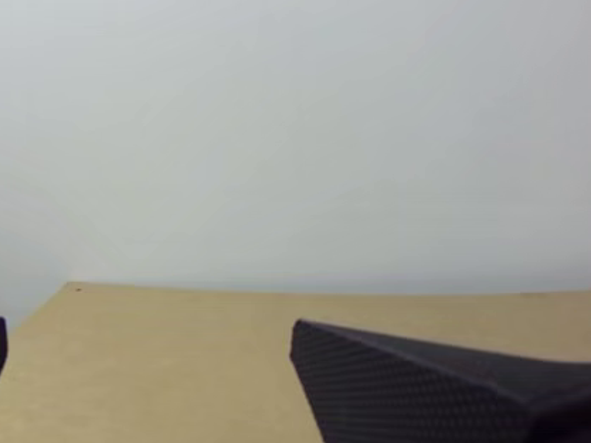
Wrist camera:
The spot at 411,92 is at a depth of 56 centimetres.
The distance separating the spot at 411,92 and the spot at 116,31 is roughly 35 centimetres.
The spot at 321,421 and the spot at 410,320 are 44 centimetres apart.
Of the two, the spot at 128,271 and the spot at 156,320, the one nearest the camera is the spot at 156,320.
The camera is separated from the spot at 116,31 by 51 centimetres.
